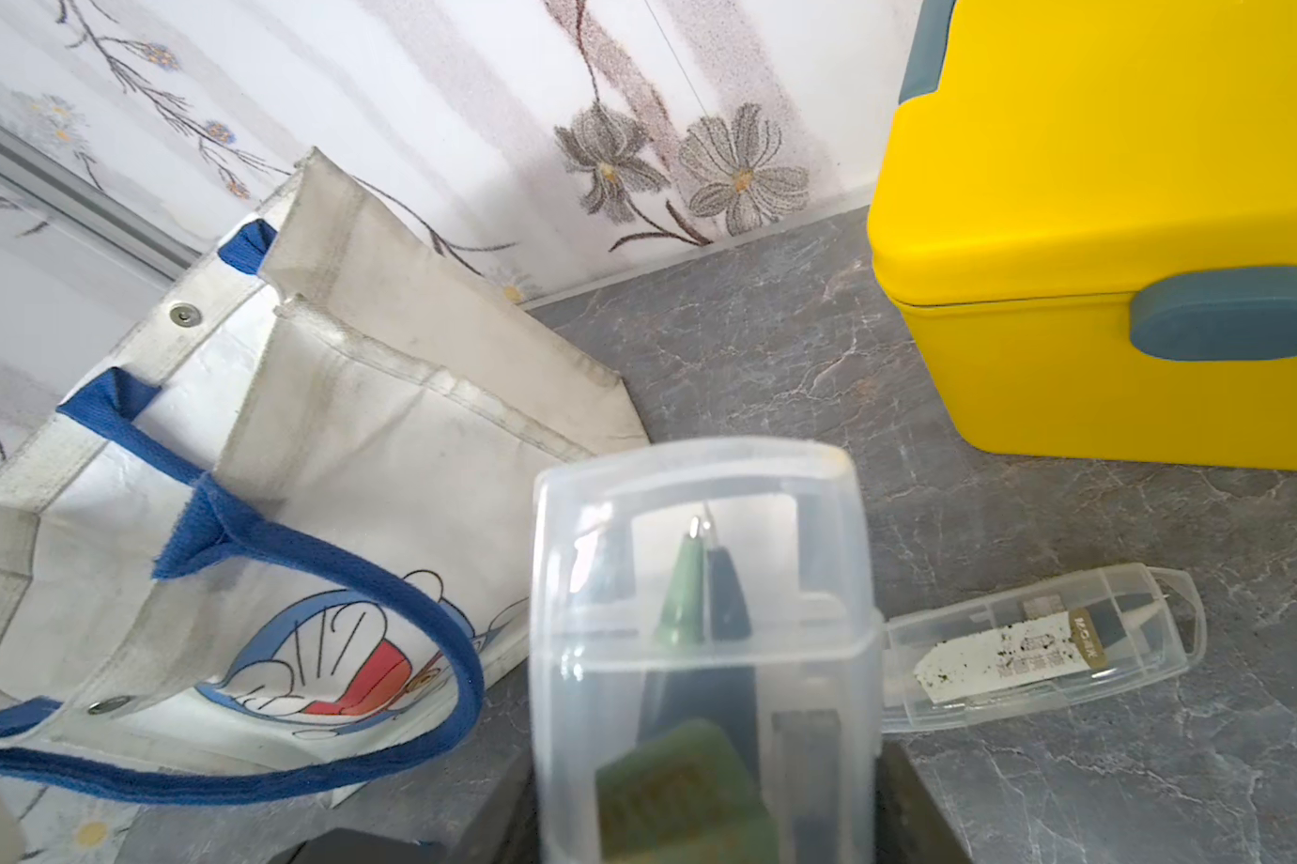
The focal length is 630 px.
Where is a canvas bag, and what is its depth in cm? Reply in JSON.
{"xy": [232, 594], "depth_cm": 24.2}
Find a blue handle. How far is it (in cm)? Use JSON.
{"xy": [220, 531], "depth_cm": 22.7}
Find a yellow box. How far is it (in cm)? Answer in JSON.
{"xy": [1241, 139], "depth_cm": 16.9}
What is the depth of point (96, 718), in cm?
24.1
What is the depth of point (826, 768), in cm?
7.3
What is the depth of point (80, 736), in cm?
24.8
